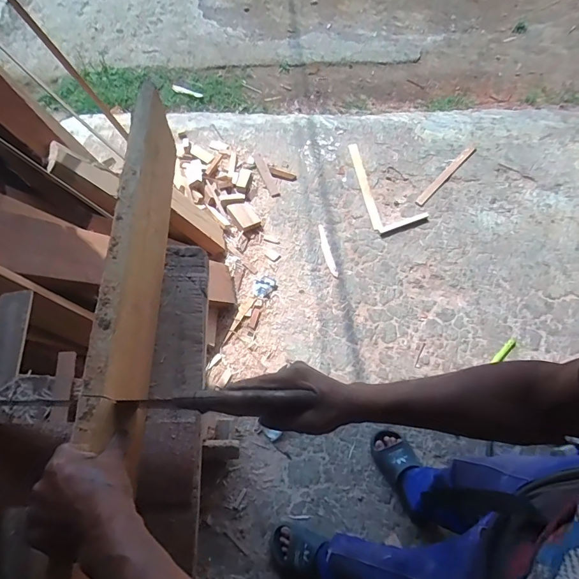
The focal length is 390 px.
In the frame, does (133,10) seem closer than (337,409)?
No

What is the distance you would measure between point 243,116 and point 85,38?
1.057 meters

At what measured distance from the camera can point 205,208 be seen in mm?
1503

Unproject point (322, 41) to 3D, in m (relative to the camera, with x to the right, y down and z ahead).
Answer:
(0.182, -1.377, 2.170)

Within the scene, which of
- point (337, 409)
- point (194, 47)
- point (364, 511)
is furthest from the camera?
point (194, 47)

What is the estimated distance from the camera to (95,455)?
1.394 ft

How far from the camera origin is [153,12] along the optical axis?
7.242 ft

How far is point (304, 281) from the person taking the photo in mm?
1499

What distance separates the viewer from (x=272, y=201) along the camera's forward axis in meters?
1.622

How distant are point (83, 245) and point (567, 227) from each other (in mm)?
1846

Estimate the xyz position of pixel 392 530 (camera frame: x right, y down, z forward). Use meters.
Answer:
(0.309, 0.722, 1.171)

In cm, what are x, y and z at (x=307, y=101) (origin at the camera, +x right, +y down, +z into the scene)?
(9.0, -97.0, 201.1)

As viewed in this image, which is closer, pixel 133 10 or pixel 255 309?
pixel 255 309

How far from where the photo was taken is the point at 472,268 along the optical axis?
156.5cm

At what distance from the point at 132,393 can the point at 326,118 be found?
1739 millimetres

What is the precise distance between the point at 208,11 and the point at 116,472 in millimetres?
2563

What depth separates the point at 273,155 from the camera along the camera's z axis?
1716 millimetres

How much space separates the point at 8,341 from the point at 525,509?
2.785 feet

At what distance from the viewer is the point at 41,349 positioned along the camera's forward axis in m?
0.981

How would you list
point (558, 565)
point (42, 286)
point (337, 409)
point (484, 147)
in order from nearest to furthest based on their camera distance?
point (558, 565)
point (337, 409)
point (42, 286)
point (484, 147)

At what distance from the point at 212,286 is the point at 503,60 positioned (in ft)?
7.442

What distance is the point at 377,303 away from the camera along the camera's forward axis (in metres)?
1.480

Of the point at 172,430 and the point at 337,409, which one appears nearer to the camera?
the point at 337,409
